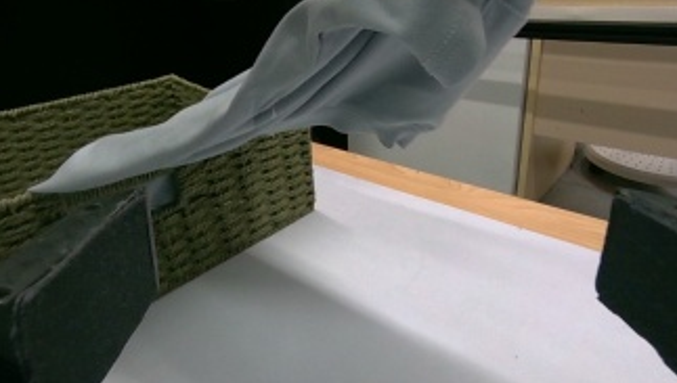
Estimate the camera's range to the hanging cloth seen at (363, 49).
About 0.202 m.
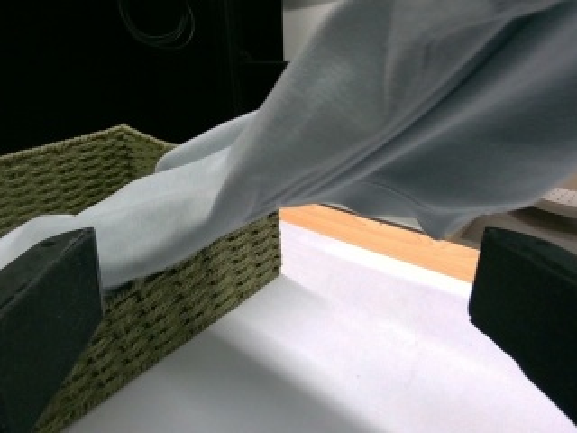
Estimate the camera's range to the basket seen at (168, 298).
About 0.276 m.
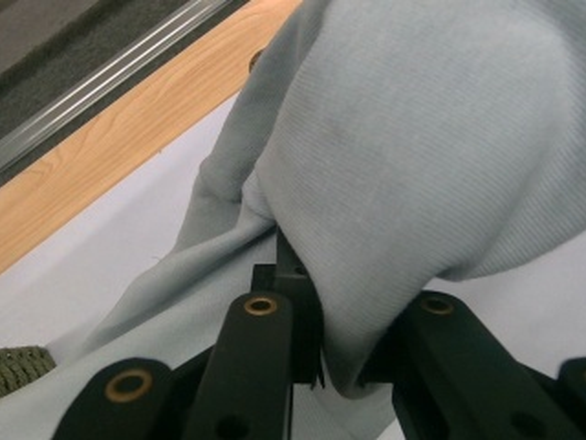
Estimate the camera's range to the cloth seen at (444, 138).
About 0.068 m.
